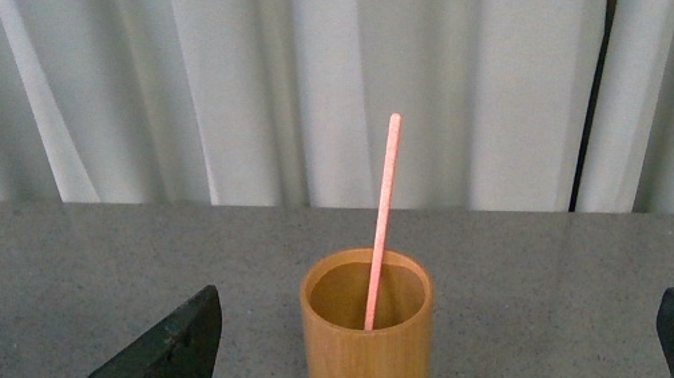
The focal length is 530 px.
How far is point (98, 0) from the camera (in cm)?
56.4
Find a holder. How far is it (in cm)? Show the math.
Pixel: (368, 369)
Edge pixels: (308, 359), (428, 359)
Size in the image = 428 - 308 = 120 px
Actual size ≈ 7.4 cm
Depth = focal length * actual size / size in the image = 530 * 7.4 / 120 = 32.7 cm
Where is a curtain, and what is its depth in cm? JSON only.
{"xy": [360, 16], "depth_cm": 52.2}
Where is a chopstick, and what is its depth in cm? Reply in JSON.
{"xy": [383, 218], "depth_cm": 35.0}
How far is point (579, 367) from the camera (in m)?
0.43
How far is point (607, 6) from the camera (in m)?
0.55
